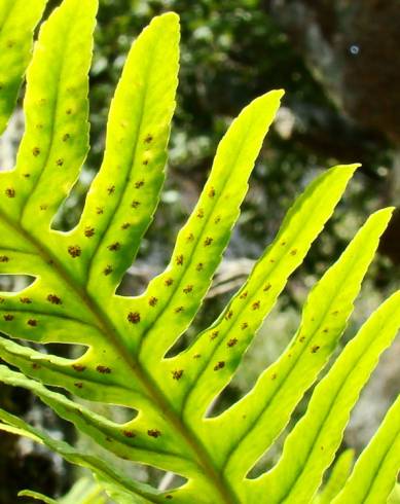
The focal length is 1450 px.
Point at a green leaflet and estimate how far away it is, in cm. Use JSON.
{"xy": [131, 160], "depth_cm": 23.5}
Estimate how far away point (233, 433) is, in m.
0.253
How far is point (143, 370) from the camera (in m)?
0.248
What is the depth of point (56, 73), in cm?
22.4
